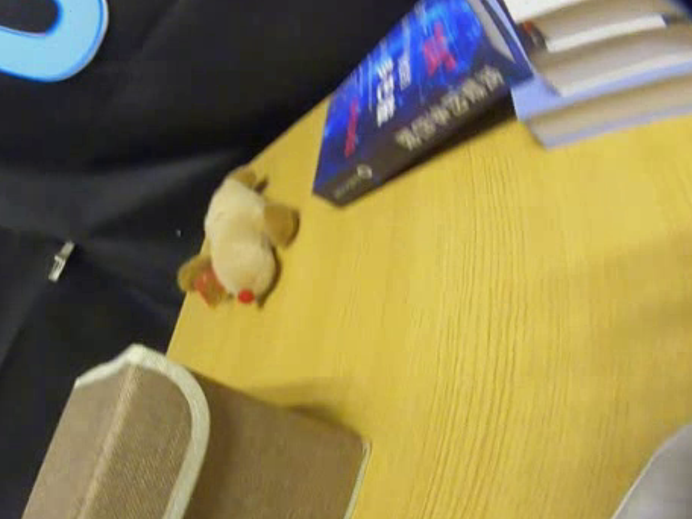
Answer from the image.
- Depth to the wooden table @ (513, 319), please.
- about 29 cm
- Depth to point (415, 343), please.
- about 34 cm
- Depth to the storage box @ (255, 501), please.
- about 24 cm
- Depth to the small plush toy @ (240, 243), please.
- about 57 cm
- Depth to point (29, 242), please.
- about 106 cm
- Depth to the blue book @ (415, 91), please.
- about 39 cm
